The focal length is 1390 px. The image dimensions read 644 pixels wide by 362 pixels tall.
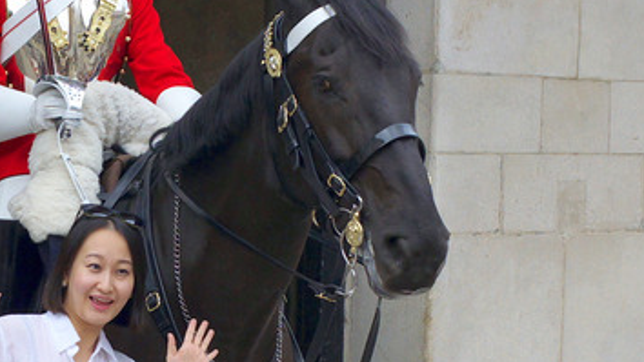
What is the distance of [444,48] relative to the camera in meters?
4.29

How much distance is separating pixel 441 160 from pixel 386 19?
1.07m

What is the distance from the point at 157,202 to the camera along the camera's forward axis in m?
3.73

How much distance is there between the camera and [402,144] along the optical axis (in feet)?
10.3

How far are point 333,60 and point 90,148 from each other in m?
0.96

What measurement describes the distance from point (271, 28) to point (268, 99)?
17 centimetres

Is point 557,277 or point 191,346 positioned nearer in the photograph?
point 191,346

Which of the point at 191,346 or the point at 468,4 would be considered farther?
the point at 468,4

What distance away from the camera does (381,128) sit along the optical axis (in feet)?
10.4

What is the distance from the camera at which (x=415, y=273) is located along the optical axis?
3033 mm

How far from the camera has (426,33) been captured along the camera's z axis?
14.1ft

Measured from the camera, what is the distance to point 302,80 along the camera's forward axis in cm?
333

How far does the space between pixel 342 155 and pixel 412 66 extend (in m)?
0.28

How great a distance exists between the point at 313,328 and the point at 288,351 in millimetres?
913

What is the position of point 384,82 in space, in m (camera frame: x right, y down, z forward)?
(0.15, -0.23, 3.22)

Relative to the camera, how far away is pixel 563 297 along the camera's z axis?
15.1ft

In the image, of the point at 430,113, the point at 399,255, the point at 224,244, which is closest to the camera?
the point at 399,255

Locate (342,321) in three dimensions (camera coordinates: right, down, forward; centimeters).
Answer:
(7, 46, 465)

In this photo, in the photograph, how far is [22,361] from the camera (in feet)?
10.2

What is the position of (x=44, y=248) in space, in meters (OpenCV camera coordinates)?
(-0.74, 0.18, 3.82)

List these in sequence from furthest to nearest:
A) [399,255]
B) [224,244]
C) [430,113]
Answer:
[430,113]
[224,244]
[399,255]

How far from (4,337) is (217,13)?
3.71 metres

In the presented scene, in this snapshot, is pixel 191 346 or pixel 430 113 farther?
pixel 430 113
